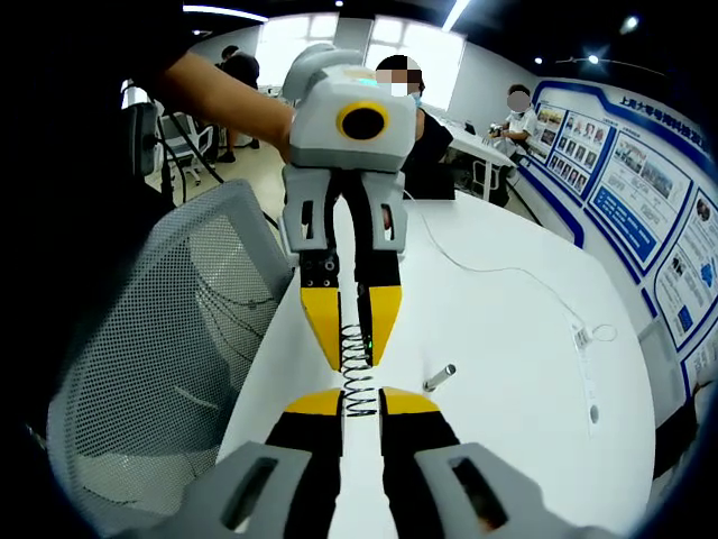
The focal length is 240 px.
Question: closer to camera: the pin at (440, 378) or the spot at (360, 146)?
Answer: spot at (360, 146)

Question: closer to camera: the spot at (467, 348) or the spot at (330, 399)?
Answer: spot at (330, 399)

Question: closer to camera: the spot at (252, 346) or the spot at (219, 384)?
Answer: spot at (219, 384)

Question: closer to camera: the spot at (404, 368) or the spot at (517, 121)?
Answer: spot at (404, 368)

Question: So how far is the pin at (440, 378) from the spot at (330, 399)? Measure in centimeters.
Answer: 17.7

